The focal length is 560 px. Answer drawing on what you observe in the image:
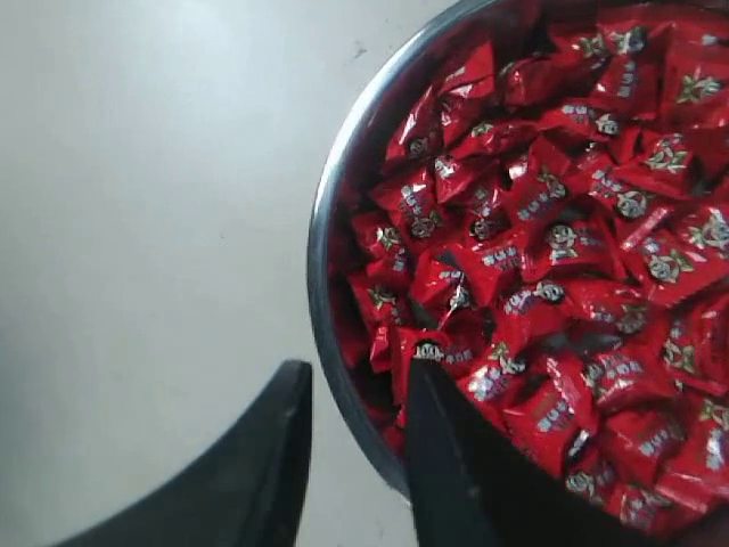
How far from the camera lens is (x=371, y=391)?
227 mm

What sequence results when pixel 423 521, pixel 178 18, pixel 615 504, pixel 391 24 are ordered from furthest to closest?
pixel 178 18 → pixel 391 24 → pixel 615 504 → pixel 423 521

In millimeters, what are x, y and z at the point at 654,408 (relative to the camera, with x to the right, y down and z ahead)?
(110, 60, 213)

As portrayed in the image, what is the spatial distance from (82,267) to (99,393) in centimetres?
6.5

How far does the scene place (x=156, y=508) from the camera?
2.59 inches

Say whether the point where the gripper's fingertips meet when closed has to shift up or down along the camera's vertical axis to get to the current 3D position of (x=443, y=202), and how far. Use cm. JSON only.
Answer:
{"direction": "up", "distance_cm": 5.1}

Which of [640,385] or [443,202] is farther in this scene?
[443,202]

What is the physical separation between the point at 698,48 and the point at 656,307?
0.324 ft

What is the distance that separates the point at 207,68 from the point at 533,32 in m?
0.16

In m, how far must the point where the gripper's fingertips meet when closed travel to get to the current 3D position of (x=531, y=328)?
0.12

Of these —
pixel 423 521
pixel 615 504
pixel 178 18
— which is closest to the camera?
pixel 423 521

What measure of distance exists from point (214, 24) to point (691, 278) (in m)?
0.25

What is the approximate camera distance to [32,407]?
0.29 m

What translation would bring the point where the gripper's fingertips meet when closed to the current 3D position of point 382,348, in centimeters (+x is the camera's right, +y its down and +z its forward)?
(0.9, 0.9, 11.0)

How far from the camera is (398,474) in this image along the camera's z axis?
0.687 feet

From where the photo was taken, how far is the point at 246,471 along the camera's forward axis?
0.07 m

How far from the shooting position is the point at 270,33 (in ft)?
0.92

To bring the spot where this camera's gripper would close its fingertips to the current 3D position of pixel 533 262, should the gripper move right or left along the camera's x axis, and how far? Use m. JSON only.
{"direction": "right", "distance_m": 0.069}

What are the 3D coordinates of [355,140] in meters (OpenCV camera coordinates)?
(-0.003, -0.045, 0.231)

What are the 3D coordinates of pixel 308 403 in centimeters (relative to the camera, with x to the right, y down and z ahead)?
(-1.0, 2.9, 10.7)

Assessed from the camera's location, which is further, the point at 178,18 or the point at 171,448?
the point at 178,18

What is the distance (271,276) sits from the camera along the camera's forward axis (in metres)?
0.27

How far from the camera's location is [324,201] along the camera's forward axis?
0.23 meters

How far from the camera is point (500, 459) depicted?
79mm

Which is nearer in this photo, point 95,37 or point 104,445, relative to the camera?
point 104,445

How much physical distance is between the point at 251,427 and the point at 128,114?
9.94 inches

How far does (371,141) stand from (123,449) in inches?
7.52
